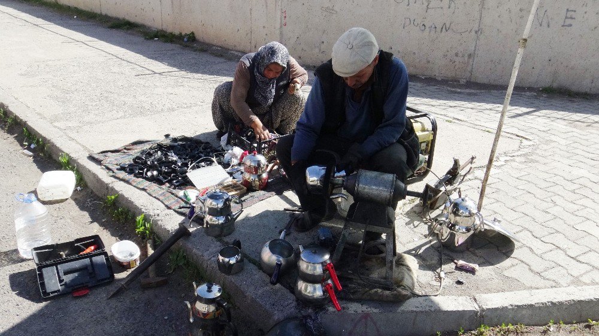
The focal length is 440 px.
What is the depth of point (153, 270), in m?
3.02
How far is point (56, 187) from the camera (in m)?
3.96
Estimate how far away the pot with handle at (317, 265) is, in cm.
244.5
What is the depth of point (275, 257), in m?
2.74
